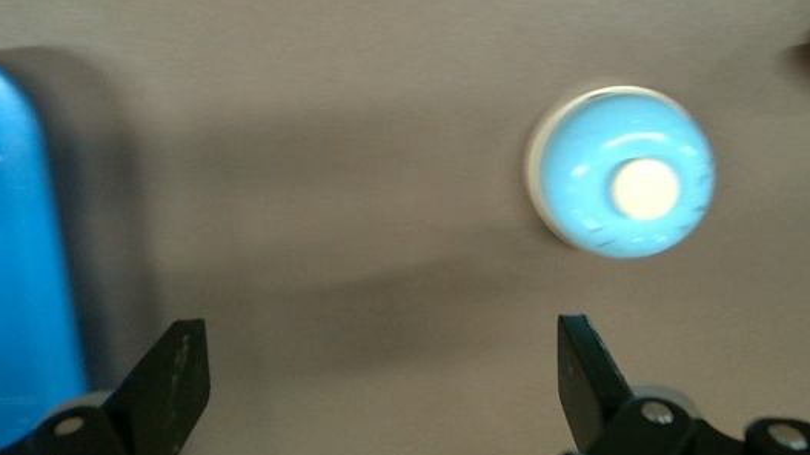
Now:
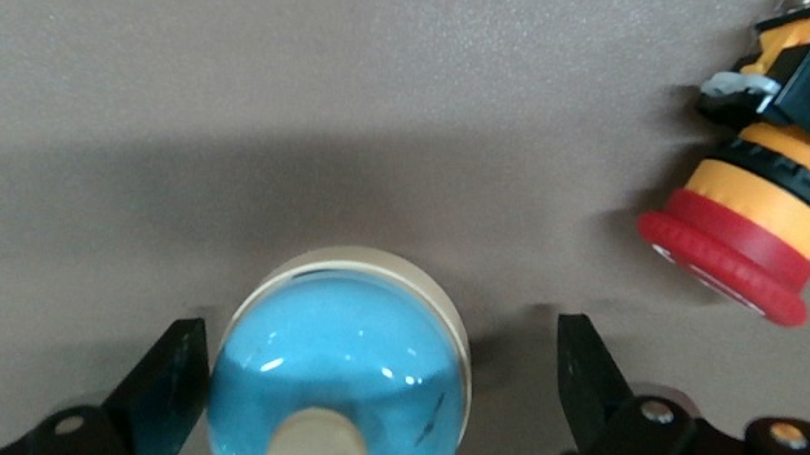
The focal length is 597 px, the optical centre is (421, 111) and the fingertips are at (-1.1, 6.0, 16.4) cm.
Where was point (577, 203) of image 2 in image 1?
[773, 42]
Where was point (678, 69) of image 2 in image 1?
out of view
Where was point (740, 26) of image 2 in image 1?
out of view
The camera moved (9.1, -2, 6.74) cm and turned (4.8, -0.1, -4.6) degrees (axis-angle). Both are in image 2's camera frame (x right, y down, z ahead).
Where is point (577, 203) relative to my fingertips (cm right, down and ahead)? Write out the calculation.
Match in image 1: (773, 42)
Lens distortion: small
With the camera's turn undone = (773, 42) rotated by (-4.8, 0.1, 4.6) degrees = (775, 121)
Disparity in x = 775 - 577 = 198 px
Pixels from centre = 775 - 421 = 354 px
Depth = (focal length * move right - pixels from centre * move ahead) / disparity = (597 * 9.1 - 354 * 6.74) / 198 = (5432.7 - 2385.96) / 198 = 3046.74 / 198 = 15.4 cm
Right of the camera = (x - centre x) * depth / focal length = (577 - 421) * 15.4 / 597 = 4.0 cm
Down from the camera = (y - centre y) * depth / focal length = (203 - 111) * 15.4 / 597 = 2.4 cm
Offset = (right, down, depth) - fingertips = (4.0, 2.4, 15.4) - (-1.1, 6.0, 16.4) = (5.1, -3.6, -1.0) cm
If I closed now, would that point be between the fingertips? no
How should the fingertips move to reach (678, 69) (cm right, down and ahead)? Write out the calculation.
Match in image 1: out of view, so can't triangulate
Depth by eye ~ 14.9 cm
Right of the camera = (x - centre x) * depth / focal length = (678 - 421) * 14.9 / 597 = 6.4 cm
Down from the camera = (y - centre y) * depth / focal length = (69 - 111) * 14.9 / 597 = -1.0 cm
Offset = (right, down, depth) - fingertips = (6.4, -1.0, 14.9) - (-1.1, 6.0, 16.4) = (7.5, -7.0, -1.5) cm
If I closed now, would that point be between the fingertips? no
